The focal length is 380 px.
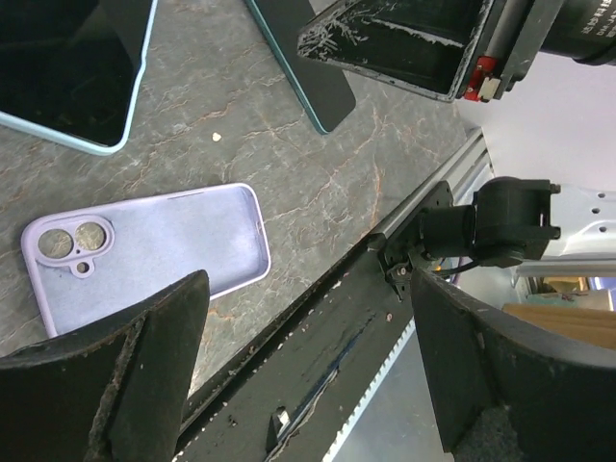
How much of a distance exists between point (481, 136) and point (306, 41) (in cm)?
59.0

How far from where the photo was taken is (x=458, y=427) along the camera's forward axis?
0.334ft

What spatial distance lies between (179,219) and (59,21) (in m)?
0.13

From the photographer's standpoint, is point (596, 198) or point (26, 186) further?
point (596, 198)

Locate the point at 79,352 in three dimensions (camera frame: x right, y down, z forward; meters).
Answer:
(-0.046, 0.024, 0.074)

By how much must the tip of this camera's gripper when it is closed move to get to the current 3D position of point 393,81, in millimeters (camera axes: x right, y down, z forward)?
(40, -91, 30)

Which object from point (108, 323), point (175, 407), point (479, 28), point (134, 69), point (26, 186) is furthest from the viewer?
point (134, 69)

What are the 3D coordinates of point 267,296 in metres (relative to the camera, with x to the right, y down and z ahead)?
(-0.038, 0.052, 0.308)

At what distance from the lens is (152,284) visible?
0.24m

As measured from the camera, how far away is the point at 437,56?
0.554 feet

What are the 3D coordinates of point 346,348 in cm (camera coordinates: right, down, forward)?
(3.3, 11.3, 36.7)

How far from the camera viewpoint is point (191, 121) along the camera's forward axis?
27.1cm

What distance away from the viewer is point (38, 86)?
19.5 centimetres

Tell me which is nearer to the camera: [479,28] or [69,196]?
[479,28]

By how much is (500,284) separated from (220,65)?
1.994 ft

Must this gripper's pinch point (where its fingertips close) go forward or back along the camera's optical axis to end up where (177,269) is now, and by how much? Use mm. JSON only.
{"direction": "forward", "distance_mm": 106}

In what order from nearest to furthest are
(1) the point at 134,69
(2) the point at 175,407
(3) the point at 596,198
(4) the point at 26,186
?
(2) the point at 175,407 → (4) the point at 26,186 → (1) the point at 134,69 → (3) the point at 596,198

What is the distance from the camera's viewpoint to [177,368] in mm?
117

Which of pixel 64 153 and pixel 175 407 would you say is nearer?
pixel 175 407

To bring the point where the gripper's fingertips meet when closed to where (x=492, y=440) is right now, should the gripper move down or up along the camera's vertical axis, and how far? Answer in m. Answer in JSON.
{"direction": "down", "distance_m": 0.027}

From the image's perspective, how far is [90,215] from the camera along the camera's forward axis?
0.22 metres

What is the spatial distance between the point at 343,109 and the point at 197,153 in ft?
0.57

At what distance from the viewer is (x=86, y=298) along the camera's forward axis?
21.4cm

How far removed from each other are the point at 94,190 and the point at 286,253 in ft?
0.51

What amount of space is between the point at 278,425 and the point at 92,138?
247 mm

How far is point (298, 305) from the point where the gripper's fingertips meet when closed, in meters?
0.19

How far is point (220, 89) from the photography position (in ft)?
0.95
